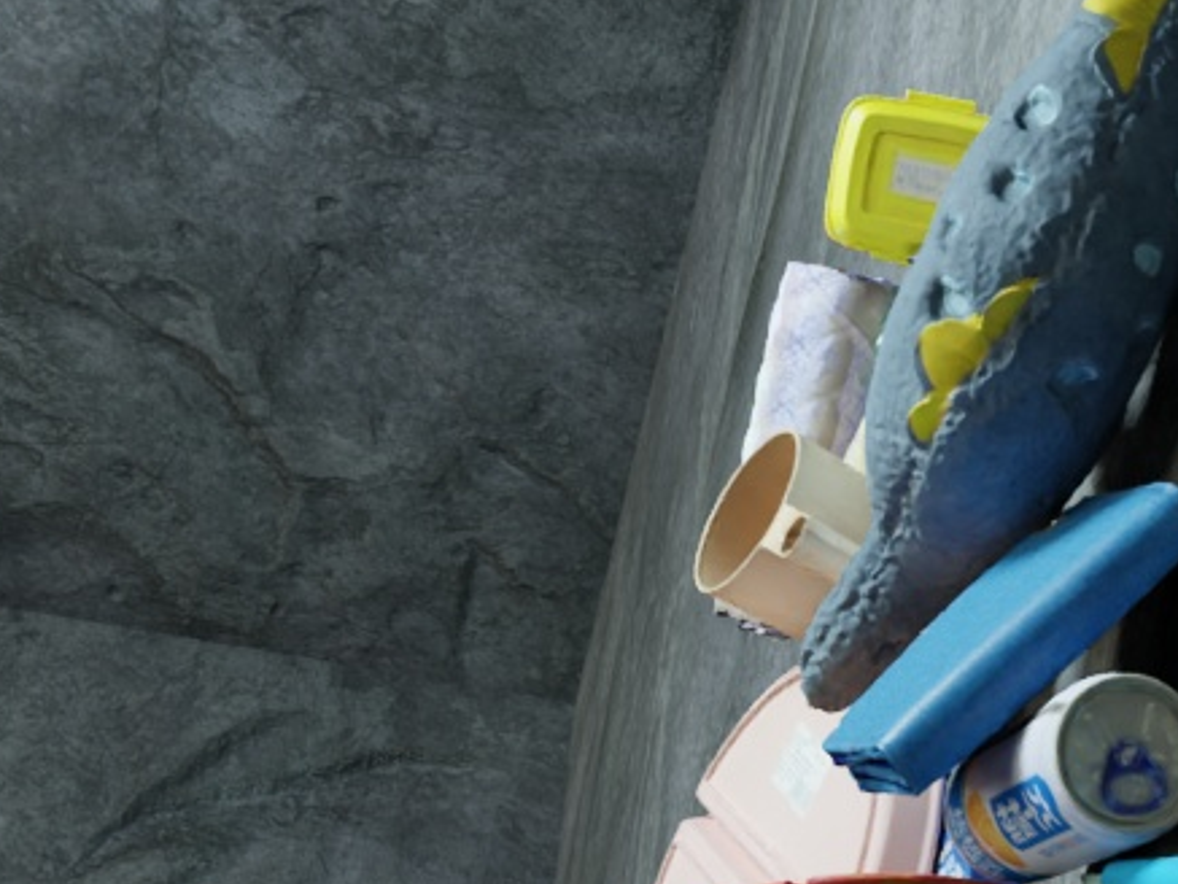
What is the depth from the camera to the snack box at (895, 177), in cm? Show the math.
Edges: (932, 93), (849, 250)
Actual span across the view: about 8.6 cm
Span in the image = sqrt((932 - 849)^2 + (250 - 93)^2) = 178 px
Focal length: about 2470 px
Distance from the camera = focal length * actual span / span in the image = 2470 * 8.6 / 178 = 119.3 cm
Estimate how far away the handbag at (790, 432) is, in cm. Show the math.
Edges: (866, 277), (752, 631)
Actual span across the view: about 19.6 cm
Span in the image = sqrt((866 - 752)^2 + (631 - 277)^2) = 372 px
Distance from the camera = focal length * actual span / span in the image = 2470 * 19.6 / 372 = 130.1 cm
